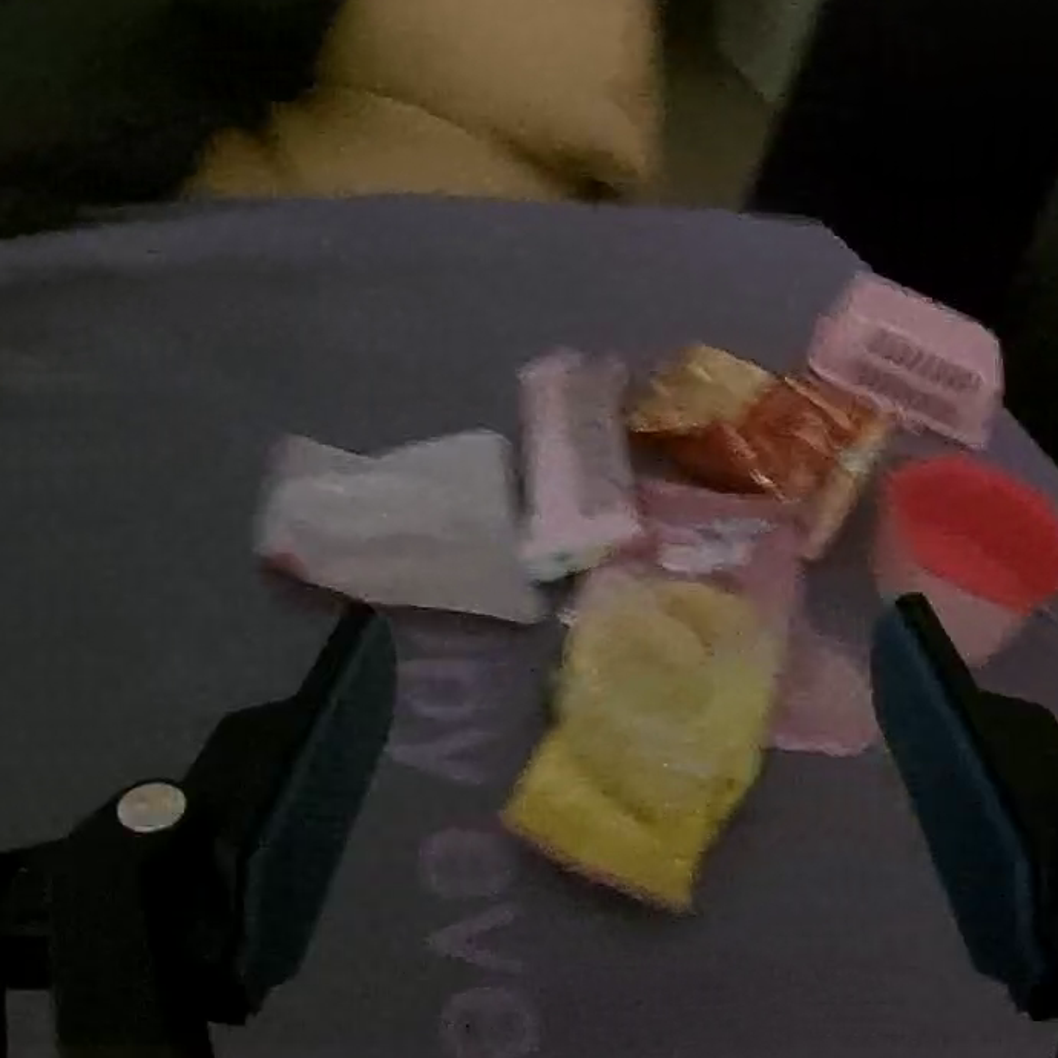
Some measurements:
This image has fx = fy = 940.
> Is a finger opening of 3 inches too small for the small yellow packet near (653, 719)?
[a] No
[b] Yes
a
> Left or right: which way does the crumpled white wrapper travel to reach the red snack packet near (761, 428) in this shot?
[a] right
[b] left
a
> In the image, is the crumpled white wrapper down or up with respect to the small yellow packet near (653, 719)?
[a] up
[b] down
a
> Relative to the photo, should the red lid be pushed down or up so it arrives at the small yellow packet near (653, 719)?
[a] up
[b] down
b
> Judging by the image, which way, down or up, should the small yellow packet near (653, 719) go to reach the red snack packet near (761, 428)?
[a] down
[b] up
b
